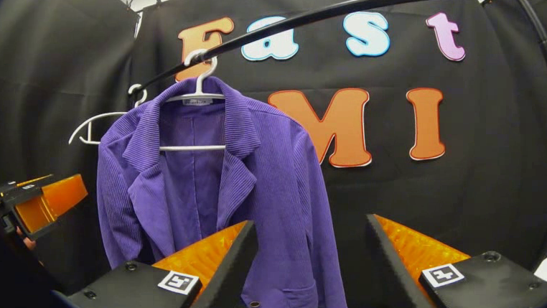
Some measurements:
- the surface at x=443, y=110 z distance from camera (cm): 73.5
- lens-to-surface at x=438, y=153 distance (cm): 75.2
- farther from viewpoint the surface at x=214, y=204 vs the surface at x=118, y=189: surface at x=214, y=204
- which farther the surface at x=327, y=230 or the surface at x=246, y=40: surface at x=327, y=230
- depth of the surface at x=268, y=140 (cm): 40.1
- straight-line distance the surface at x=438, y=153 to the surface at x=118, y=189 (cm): 102.2
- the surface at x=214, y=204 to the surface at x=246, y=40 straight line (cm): 33.9
